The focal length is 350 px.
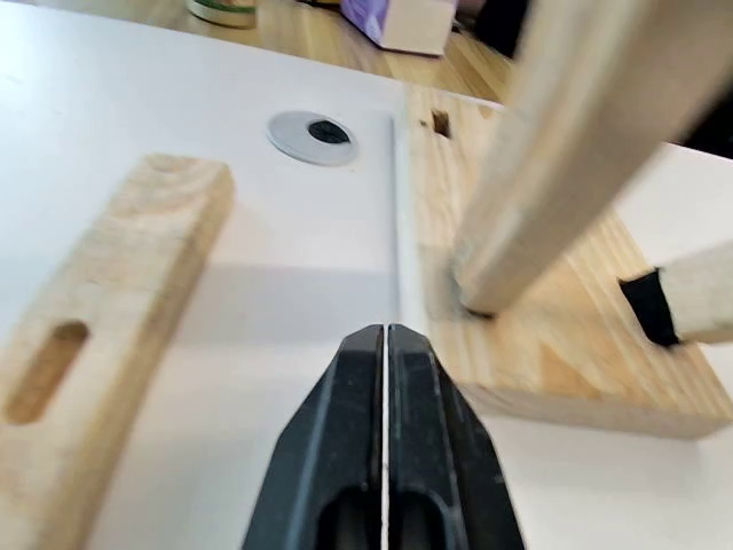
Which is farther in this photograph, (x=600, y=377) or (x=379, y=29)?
(x=379, y=29)

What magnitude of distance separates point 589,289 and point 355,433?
0.497 ft

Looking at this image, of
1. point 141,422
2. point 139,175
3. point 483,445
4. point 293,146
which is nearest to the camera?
point 483,445

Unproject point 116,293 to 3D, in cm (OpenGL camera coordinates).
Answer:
(-8.5, 0.2, -11.4)

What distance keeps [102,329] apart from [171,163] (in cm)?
8.9

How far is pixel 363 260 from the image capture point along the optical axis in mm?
169

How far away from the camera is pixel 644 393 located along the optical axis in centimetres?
13.6

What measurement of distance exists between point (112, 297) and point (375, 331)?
9.1 cm

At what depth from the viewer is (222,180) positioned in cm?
16.3

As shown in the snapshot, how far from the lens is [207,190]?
152 mm

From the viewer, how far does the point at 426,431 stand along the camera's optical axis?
0.199ft

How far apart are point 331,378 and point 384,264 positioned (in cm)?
10.8

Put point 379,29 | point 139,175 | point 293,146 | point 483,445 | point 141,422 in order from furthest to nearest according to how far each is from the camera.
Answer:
point 379,29 → point 293,146 → point 139,175 → point 141,422 → point 483,445

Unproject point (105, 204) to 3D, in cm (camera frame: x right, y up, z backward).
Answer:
(-11.5, 4.1, -14.8)

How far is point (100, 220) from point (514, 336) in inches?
6.44

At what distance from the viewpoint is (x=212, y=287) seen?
0.454 feet

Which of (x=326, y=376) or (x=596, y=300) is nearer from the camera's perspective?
(x=326, y=376)

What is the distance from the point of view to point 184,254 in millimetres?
132

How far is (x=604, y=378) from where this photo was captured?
13.5 centimetres

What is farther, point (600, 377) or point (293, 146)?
point (293, 146)

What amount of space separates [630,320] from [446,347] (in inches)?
3.85

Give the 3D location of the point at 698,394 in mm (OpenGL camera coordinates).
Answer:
(134, -39, -143)

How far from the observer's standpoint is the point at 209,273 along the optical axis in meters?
0.142
